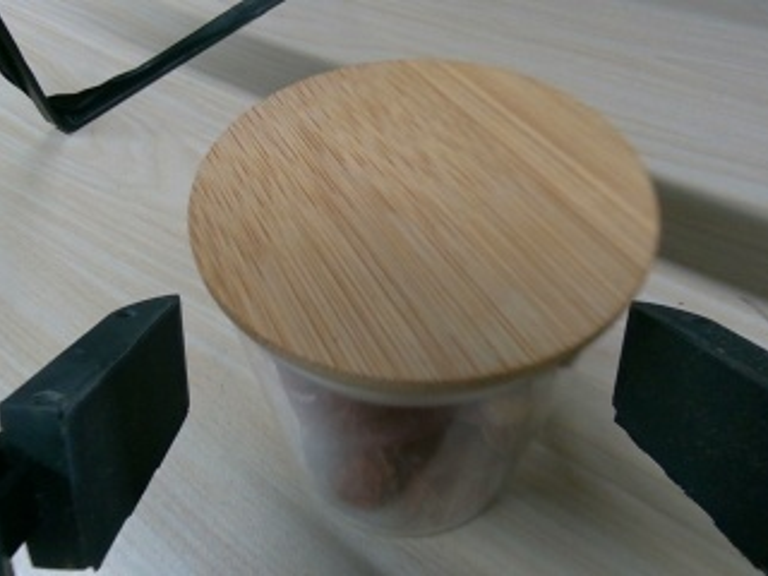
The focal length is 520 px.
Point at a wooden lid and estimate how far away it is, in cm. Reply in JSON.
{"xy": [426, 219], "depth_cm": 7.2}
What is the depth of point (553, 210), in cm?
7.1
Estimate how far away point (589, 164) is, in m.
0.076
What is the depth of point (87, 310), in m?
0.177
